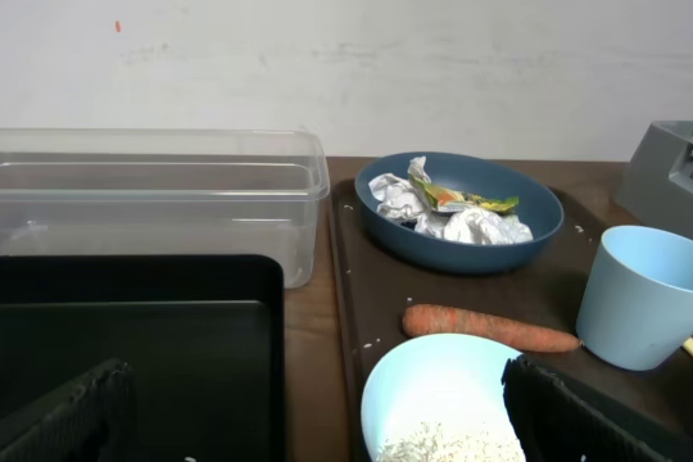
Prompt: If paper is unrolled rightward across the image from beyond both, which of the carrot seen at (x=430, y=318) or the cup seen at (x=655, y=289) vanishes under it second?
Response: the cup

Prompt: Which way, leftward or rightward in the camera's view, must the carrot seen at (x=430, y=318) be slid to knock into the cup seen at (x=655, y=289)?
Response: rightward

